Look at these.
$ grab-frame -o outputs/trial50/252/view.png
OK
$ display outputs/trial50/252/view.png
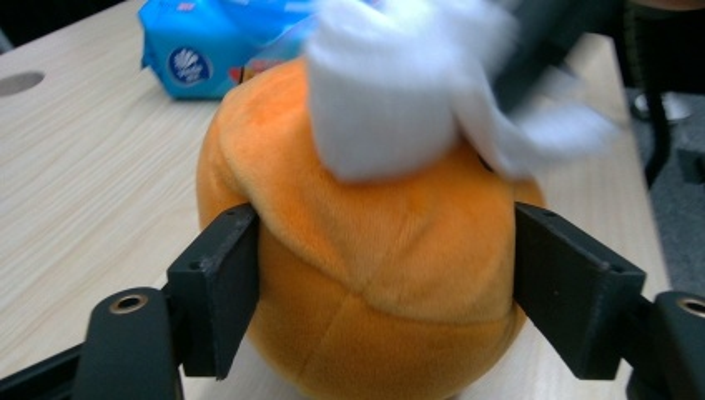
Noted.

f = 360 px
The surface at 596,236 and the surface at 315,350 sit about 17 cm from each other.
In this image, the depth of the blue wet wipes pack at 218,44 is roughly 26 cm.
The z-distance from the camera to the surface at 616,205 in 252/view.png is 20 cm.
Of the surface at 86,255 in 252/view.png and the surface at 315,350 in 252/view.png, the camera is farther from the surface at 86,255 in 252/view.png.
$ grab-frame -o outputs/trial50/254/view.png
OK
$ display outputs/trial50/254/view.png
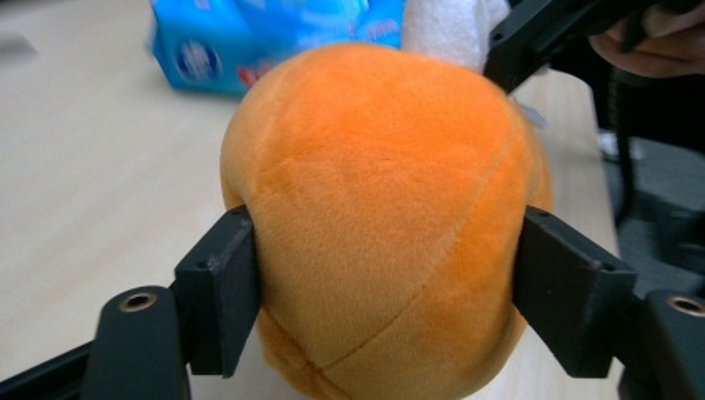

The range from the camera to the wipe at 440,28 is 10 cm.
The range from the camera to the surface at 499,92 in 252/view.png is 8 cm.
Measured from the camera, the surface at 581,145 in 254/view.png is 29 cm away.
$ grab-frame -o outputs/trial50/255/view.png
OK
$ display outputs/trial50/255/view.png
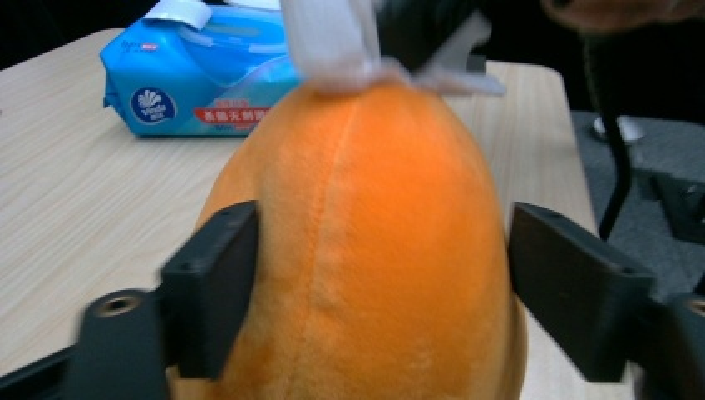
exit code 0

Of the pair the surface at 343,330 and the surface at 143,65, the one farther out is the surface at 143,65.
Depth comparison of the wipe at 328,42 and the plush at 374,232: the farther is the wipe.
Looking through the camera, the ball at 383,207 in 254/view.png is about 7 cm away.
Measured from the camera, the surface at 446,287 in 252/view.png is 7 cm away.
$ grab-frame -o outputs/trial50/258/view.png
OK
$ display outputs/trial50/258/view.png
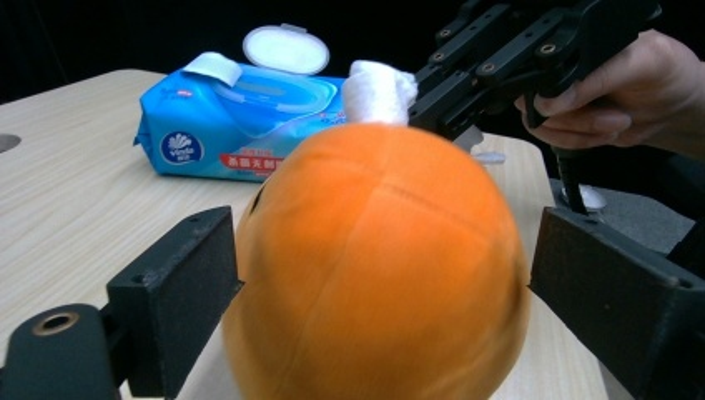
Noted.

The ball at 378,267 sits 7 cm from the camera.
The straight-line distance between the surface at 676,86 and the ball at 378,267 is 20 cm.
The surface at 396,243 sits 7 cm from the camera.
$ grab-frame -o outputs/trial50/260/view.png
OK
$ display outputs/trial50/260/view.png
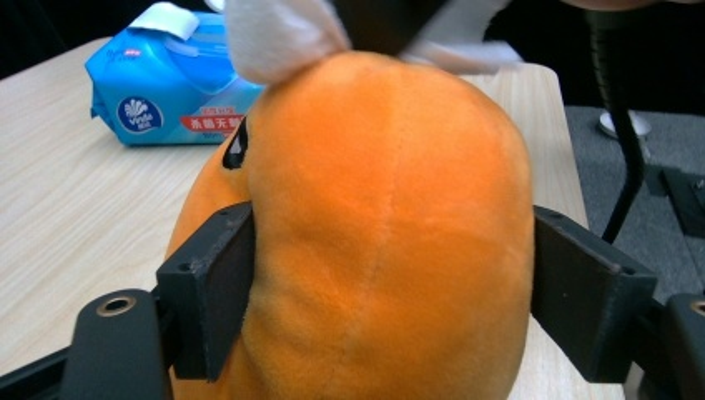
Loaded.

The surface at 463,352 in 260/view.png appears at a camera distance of 7 cm.
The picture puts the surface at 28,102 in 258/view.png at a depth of 42 cm.
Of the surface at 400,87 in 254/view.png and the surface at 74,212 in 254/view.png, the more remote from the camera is the surface at 74,212 in 254/view.png.
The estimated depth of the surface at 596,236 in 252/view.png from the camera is 18 cm.
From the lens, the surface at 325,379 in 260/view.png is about 6 cm away.
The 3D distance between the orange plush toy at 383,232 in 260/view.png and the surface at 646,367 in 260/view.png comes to 5 cm.
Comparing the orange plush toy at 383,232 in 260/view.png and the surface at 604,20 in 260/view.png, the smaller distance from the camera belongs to the orange plush toy at 383,232 in 260/view.png.
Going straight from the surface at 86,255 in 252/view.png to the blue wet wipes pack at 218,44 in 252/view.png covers 16 cm.
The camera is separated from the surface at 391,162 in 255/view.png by 7 cm.
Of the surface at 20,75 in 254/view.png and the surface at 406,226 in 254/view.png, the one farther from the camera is the surface at 20,75 in 254/view.png.
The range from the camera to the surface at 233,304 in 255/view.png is 7 cm.
